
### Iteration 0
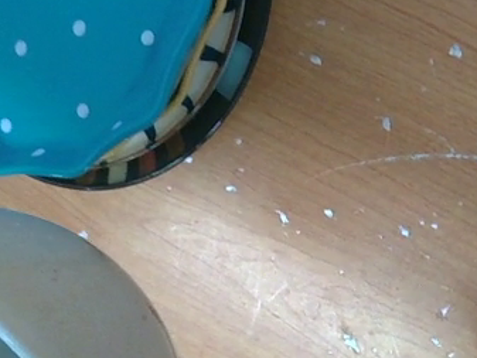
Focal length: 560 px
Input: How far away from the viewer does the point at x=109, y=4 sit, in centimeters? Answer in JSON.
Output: {"estimate_cm": 26.3}

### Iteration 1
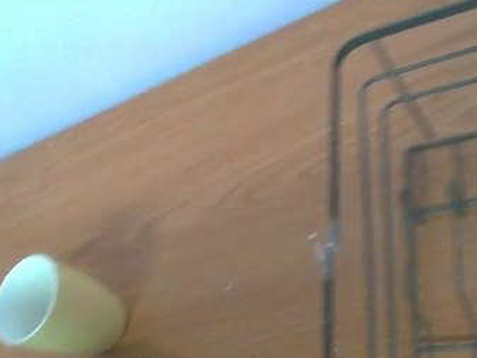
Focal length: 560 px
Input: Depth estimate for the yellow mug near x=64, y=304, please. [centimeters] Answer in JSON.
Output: {"estimate_cm": 47.4}

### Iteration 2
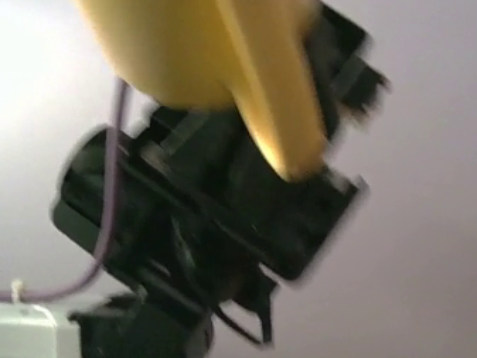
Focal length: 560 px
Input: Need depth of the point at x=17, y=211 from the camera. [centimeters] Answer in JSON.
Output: {"estimate_cm": 72.4}
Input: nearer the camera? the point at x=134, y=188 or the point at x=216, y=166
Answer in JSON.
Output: {"estimate": "point at x=216, y=166"}

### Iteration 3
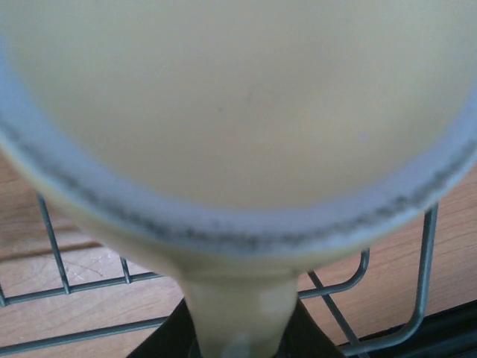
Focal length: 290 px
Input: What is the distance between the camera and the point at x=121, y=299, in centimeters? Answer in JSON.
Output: {"estimate_cm": 17.8}
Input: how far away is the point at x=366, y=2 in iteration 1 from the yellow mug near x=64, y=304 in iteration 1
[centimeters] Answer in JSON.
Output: {"estimate_cm": 41.2}
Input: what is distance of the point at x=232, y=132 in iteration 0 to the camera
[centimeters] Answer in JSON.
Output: {"estimate_cm": 31.0}
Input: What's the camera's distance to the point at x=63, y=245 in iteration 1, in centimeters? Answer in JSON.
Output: {"estimate_cm": 65.8}
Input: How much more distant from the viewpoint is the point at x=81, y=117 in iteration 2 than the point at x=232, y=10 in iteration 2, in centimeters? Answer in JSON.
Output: {"estimate_cm": 58.4}
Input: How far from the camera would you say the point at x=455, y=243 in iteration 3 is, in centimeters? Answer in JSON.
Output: {"estimate_cm": 20.1}
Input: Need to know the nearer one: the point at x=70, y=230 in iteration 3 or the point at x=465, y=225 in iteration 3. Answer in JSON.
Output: {"estimate": "point at x=70, y=230 in iteration 3"}
